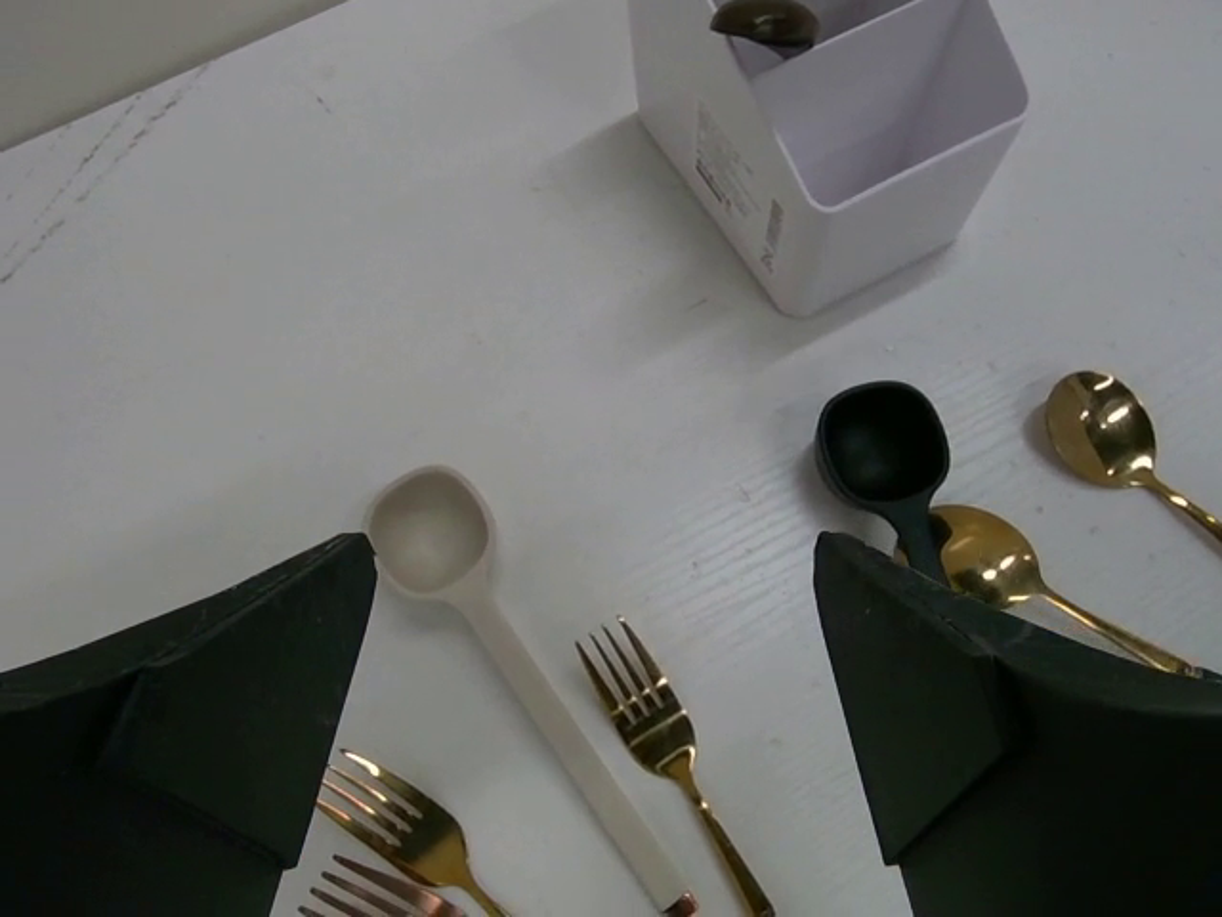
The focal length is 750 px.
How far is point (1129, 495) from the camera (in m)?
0.279
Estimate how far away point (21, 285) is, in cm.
35.7
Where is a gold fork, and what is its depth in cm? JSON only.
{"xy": [417, 839], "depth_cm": 25.1}
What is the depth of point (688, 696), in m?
0.265
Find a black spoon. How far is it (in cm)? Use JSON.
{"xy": [881, 438], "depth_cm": 27.7}
